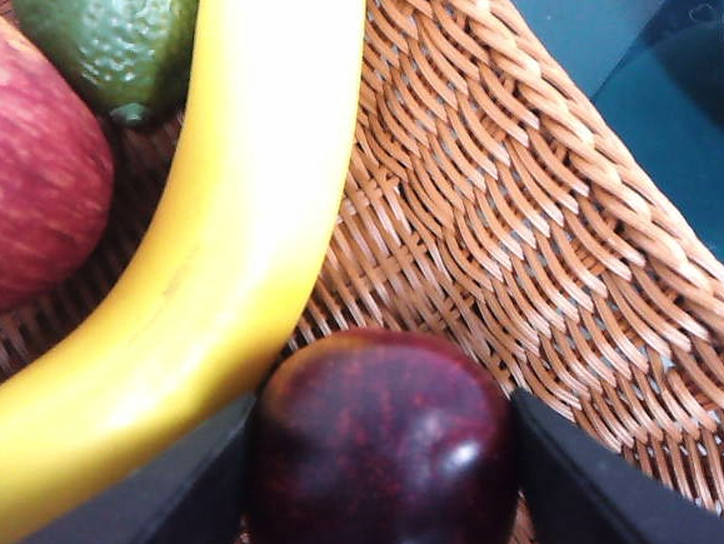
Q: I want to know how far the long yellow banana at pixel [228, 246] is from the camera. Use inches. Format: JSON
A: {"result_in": 4.8}
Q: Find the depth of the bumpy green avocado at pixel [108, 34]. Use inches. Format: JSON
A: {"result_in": 5.5}
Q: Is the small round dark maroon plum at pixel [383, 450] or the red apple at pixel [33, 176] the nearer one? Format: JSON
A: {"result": "small round dark maroon plum"}
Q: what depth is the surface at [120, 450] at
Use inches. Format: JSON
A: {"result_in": 4.4}
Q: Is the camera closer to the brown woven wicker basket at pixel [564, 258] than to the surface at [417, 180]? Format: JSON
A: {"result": true}
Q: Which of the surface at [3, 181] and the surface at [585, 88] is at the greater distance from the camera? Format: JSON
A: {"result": "surface at [585, 88]"}
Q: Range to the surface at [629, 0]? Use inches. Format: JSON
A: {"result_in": 8.4}
